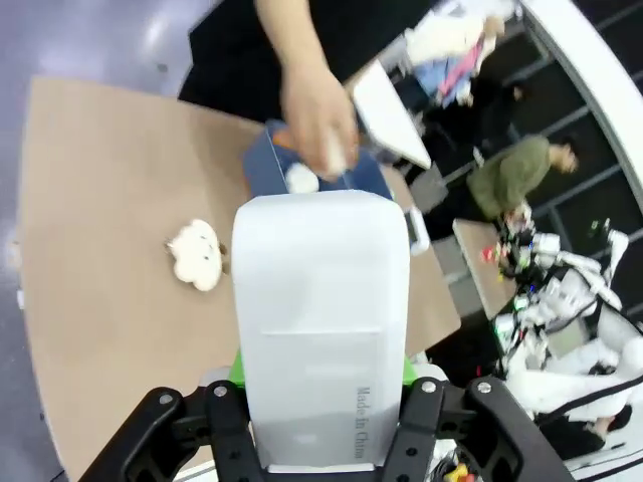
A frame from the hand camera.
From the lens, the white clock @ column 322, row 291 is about 9.4 cm away.
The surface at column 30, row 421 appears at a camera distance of 78.8 cm.
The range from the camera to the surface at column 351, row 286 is 9.4 cm.
